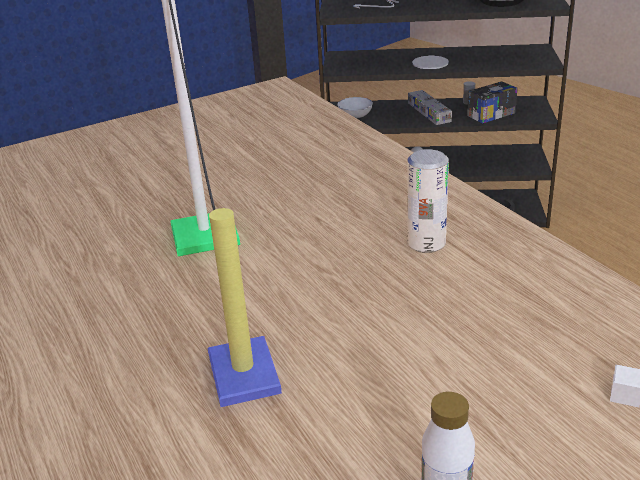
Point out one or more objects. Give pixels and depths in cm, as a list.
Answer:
- bottle (448, 440): 63.0 cm

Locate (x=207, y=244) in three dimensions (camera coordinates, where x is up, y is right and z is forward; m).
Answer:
(-0.006, -0.157, 1.098)

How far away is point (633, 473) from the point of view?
732 mm

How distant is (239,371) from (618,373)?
0.399 m

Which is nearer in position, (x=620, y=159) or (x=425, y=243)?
(x=425, y=243)

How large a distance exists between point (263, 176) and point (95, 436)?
587 millimetres

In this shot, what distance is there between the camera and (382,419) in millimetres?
809

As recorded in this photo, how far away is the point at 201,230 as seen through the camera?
112.5 centimetres

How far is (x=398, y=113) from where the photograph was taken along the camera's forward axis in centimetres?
230.2

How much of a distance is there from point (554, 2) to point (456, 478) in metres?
1.720

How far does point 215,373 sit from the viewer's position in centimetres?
86.2

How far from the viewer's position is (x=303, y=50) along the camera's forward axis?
138.98 inches

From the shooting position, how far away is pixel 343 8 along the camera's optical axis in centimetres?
213.4

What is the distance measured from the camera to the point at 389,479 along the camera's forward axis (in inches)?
29.23

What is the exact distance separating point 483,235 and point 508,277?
0.346 feet

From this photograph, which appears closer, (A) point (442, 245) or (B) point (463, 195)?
(A) point (442, 245)

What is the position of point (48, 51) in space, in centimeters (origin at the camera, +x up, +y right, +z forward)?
(66.1, -95.2, 275.5)
